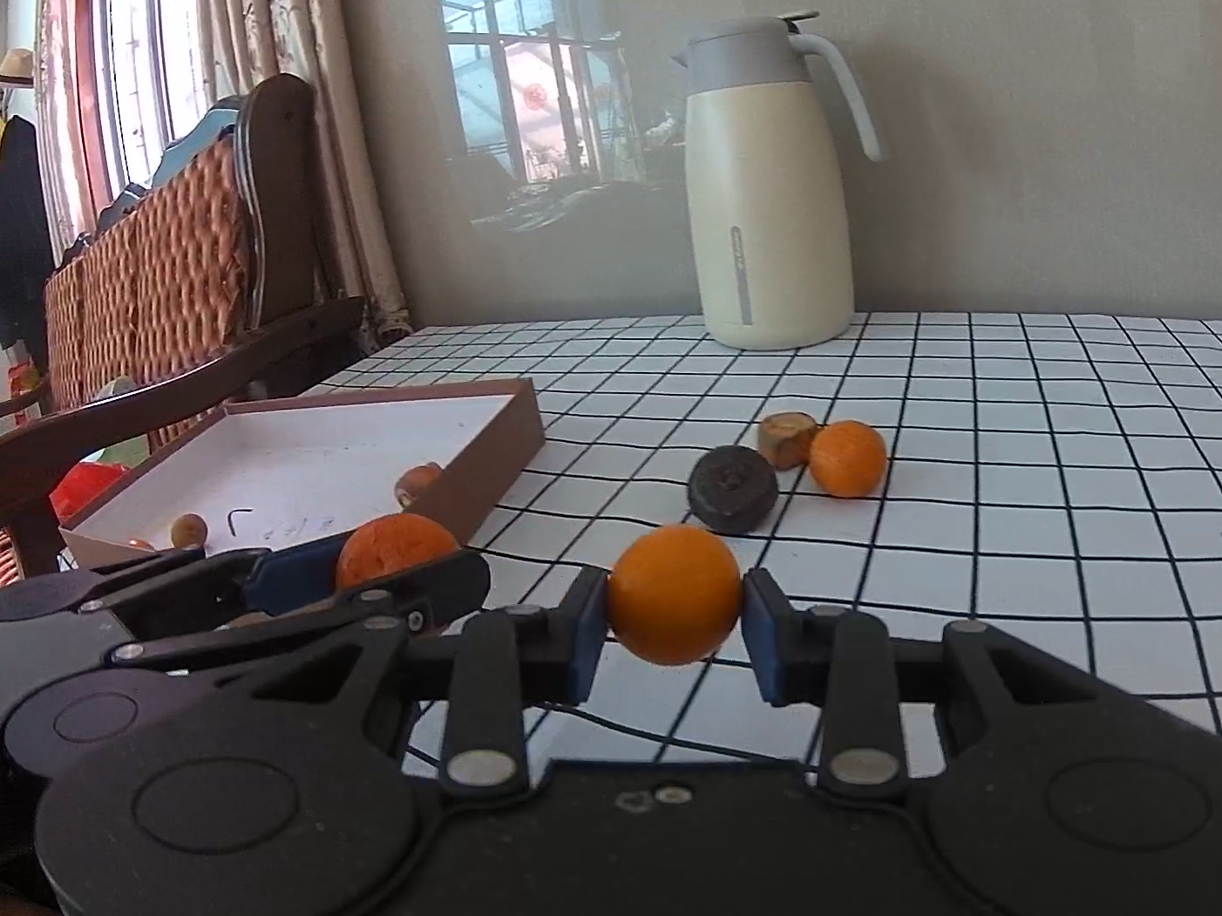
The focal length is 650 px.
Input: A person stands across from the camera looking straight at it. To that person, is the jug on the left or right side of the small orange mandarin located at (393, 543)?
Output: Left
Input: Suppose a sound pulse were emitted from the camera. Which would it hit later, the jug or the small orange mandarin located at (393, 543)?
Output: The jug
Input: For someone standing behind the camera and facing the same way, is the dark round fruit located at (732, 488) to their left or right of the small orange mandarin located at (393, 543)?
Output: Right
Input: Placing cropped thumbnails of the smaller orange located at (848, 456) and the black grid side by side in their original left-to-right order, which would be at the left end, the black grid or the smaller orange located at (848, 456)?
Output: The smaller orange
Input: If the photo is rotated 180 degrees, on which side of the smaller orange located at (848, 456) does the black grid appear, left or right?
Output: Left
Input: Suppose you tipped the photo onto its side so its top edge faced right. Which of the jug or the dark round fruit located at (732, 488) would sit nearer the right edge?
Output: The jug
